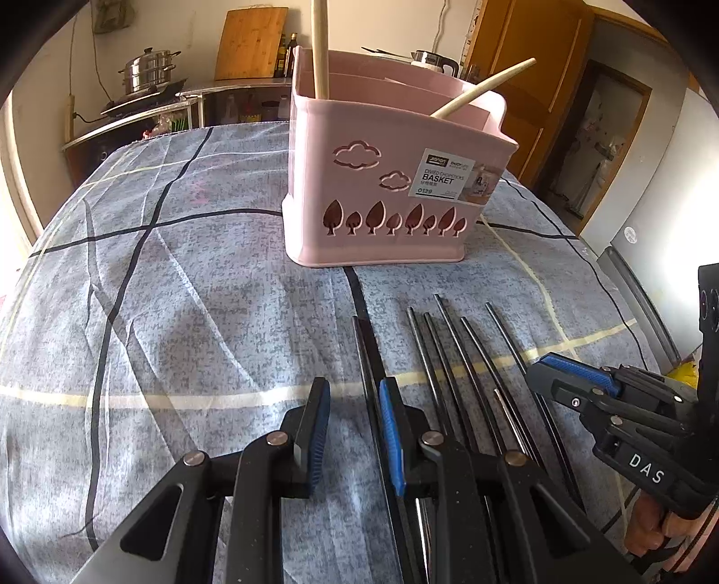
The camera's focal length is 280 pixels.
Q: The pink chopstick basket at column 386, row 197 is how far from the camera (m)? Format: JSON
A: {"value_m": 0.158}
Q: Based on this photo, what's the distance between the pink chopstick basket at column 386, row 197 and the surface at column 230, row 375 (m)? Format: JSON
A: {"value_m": 0.135}
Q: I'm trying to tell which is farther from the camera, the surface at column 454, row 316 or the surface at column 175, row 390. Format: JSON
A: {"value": "surface at column 454, row 316"}
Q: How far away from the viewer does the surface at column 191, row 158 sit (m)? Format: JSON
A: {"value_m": 0.267}
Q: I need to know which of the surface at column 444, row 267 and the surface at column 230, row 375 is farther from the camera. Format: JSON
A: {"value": "surface at column 444, row 267"}
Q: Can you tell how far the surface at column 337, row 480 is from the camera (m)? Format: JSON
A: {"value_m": 0.107}
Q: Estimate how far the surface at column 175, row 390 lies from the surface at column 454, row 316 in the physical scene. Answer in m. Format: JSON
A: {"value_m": 0.173}
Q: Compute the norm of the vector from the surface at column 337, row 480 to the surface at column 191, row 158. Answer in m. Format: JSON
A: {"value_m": 0.377}
